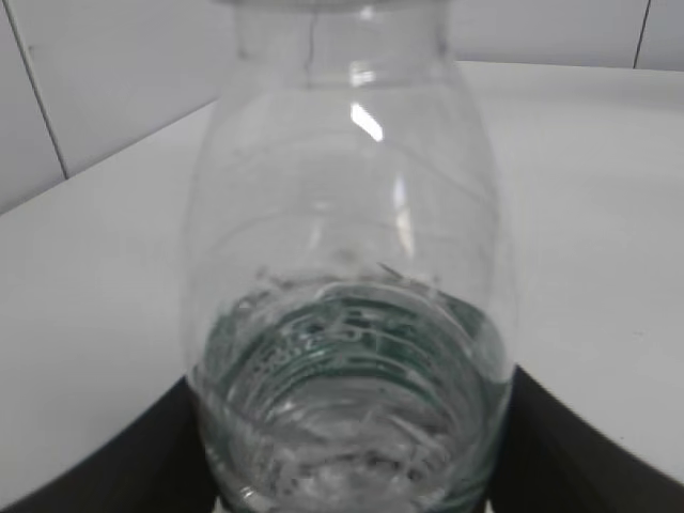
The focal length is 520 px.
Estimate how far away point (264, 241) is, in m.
0.303
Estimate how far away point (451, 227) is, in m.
0.307
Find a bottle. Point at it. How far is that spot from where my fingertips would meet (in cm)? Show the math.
Where the fingertips would meet: at (354, 394), depth ≈ 12.0 cm
Bottle: at (324, 200), depth ≈ 33.6 cm
Forward = object depth − fingertip depth = 33.6 − 12.0 = 21.6 cm
Right of the fingertips ≈ -1.4 cm
Down from the fingertips ≈ -6.0 cm
Total distance = √(forward² + right² + down²) = √(21.6² + (-1.4)² + (-6.0)²) = 22.5 cm
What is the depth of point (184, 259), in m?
0.298
